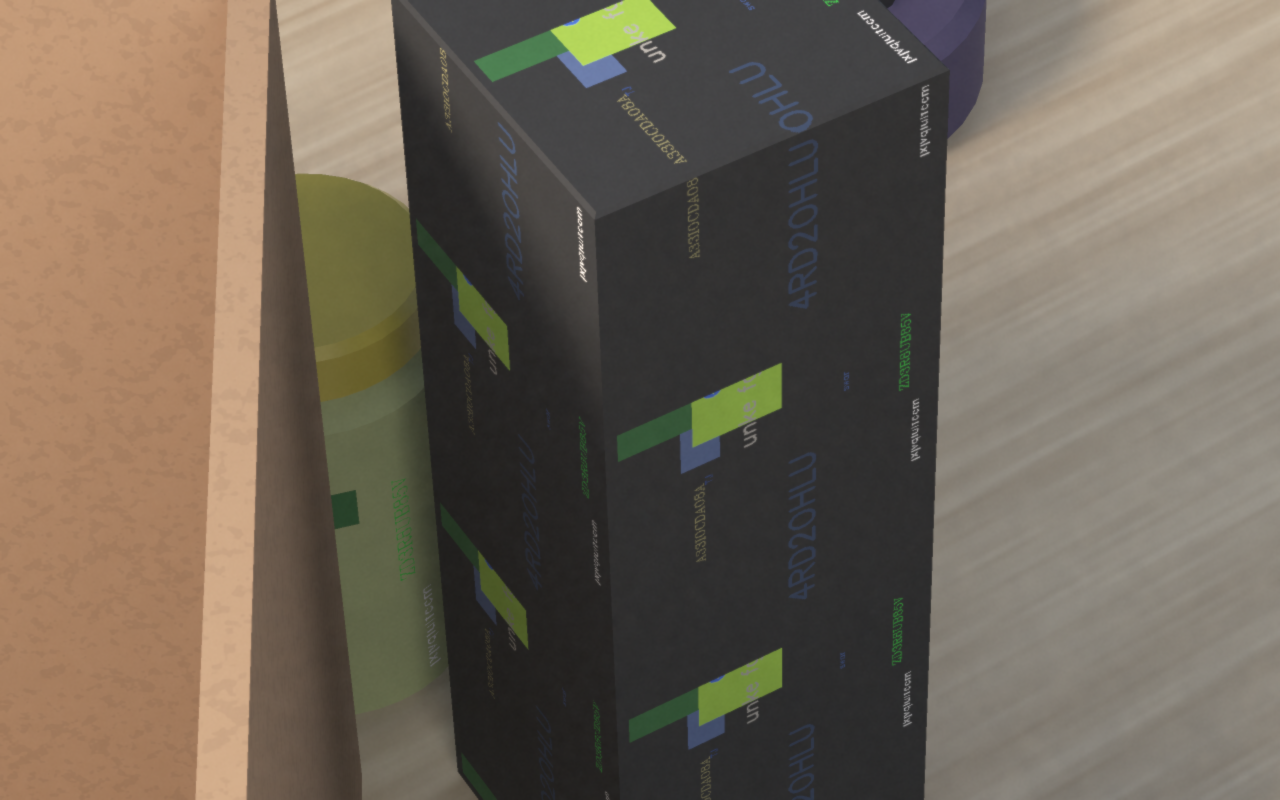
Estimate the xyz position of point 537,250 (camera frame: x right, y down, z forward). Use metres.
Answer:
(-0.018, -0.026, 0.719)

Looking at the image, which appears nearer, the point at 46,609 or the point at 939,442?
the point at 46,609

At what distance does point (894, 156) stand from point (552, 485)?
0.091 metres

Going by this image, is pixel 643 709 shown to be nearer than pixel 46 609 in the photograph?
Yes

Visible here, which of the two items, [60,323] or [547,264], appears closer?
[547,264]

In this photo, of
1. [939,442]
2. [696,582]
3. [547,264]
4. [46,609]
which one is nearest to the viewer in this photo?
[547,264]

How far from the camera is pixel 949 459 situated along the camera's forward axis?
0.945 metres

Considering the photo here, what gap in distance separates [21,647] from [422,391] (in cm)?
9.5

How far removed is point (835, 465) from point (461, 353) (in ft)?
0.237

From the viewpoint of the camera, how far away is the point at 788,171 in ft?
2.326

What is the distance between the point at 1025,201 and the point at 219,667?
430mm

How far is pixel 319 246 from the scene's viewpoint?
0.838m

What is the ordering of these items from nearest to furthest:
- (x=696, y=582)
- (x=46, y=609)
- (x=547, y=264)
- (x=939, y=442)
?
(x=547, y=264), (x=696, y=582), (x=46, y=609), (x=939, y=442)

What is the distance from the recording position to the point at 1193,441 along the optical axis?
0.947 m

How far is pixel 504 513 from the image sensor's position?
790 millimetres

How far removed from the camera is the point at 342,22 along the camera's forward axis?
105.9cm

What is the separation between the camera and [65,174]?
75.2 cm

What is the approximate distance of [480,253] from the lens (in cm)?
74.5

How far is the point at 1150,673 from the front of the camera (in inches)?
35.38

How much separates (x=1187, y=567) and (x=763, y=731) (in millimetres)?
151

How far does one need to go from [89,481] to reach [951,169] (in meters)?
0.284

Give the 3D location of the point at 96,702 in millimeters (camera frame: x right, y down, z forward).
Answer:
(-110, 61, 852)

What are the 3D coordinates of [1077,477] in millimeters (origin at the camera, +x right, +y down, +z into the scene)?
(98, 17, 940)
